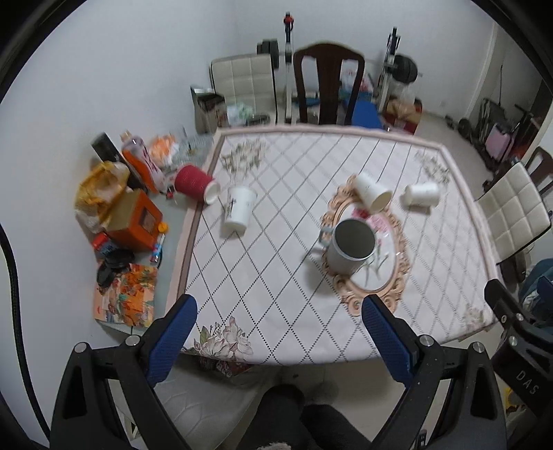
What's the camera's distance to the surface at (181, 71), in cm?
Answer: 73.7 cm
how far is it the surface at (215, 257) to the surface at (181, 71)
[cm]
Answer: 95.1 cm
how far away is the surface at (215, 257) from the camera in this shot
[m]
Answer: 0.470 m
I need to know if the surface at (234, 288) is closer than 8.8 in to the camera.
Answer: No
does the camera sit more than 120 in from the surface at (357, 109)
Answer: No
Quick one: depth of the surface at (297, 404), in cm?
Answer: 63.2 cm
